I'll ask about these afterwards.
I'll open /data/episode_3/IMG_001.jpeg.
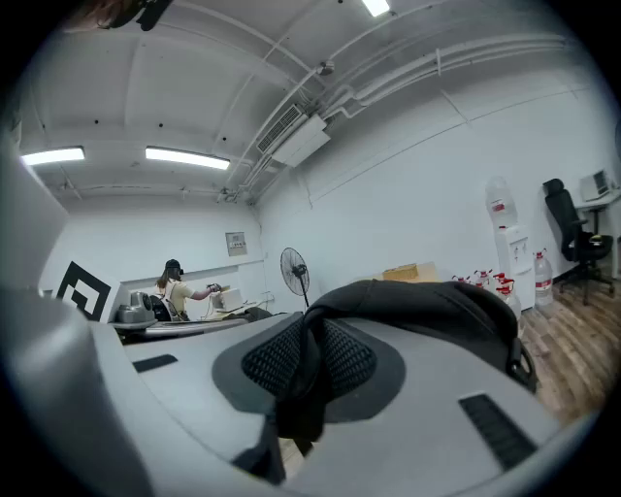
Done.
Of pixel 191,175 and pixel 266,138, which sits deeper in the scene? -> pixel 191,175
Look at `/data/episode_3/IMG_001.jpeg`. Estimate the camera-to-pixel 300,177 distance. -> 273 cm
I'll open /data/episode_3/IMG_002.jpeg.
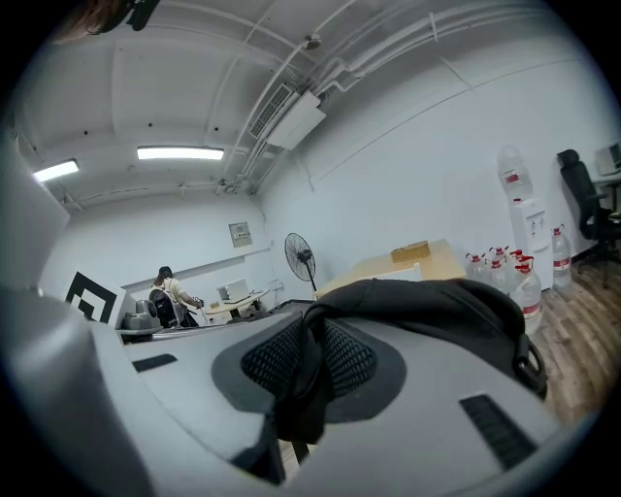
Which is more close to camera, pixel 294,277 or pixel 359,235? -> pixel 359,235
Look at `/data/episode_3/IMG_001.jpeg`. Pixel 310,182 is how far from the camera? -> 263 cm
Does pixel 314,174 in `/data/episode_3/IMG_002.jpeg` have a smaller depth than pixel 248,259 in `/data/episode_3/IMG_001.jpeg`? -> yes
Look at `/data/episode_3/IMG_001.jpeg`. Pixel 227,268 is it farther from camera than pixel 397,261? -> yes
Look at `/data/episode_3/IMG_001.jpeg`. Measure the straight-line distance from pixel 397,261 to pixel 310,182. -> 201 cm
